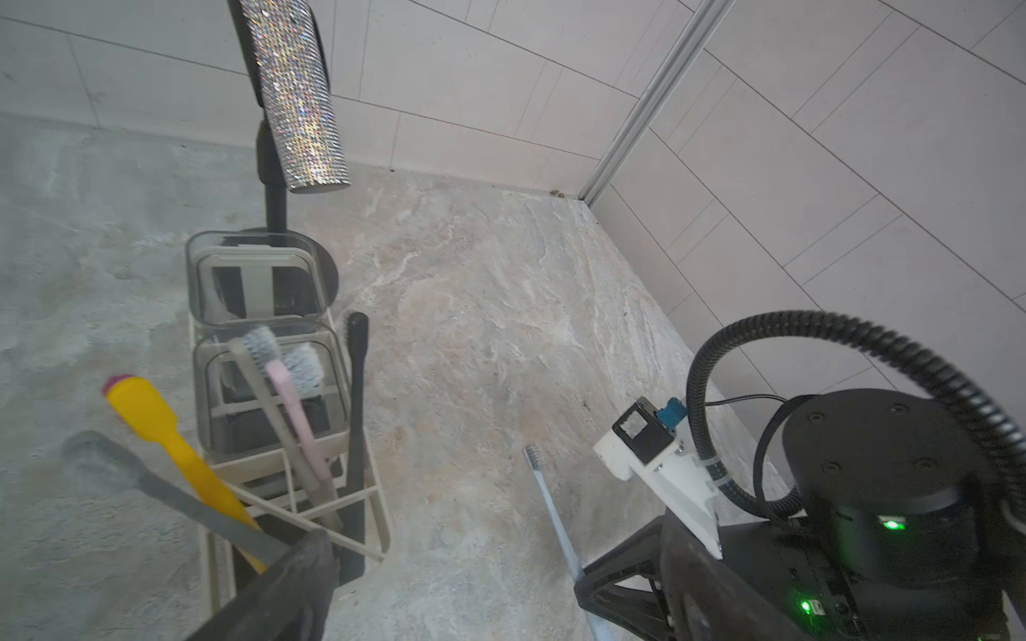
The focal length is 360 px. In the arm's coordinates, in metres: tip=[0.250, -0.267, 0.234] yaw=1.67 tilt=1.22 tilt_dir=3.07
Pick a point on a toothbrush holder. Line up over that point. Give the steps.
Toothbrush holder: at (310, 513)
Where the gripper would land: (363, 619)
Gap right in the picture ≈ -0.049 m
Gap up in the picture ≈ 0.030 m
Picture right, in the arm's axes = (cos(yaw), sin(yaw)) = (cos(1.67), sin(1.67)) = (-0.099, 0.995)
Picture up, in the arm's axes = (-sin(yaw), cos(yaw)) = (-0.995, -0.099)
Move = gap right · picture right + gap up · picture up = -0.049 · (-0.099, 0.995) + 0.030 · (-0.995, -0.099) = (-0.025, -0.052) m
Target = tip + move = (0.250, -0.267) + (-0.025, -0.052) = (0.225, -0.319) m
Distance to move = √((-0.025)² + (-0.052)²) = 0.058 m
Lined up before the move (within 0.02 m)? 0.058 ≥ 0.02, so no
